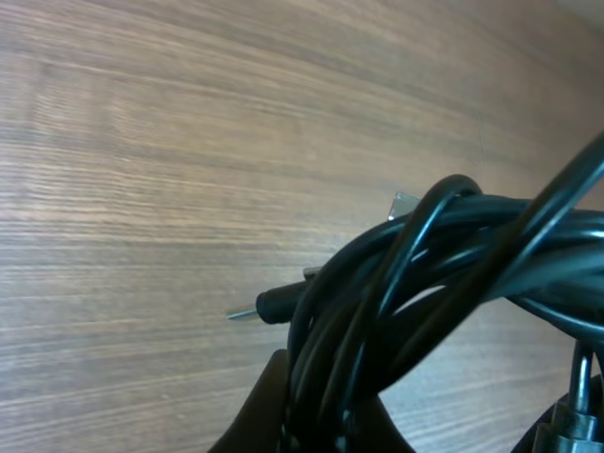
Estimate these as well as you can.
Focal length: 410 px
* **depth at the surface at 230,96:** 29.5 cm
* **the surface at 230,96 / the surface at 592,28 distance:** 67.2 cm
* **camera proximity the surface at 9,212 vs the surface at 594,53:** the surface at 9,212
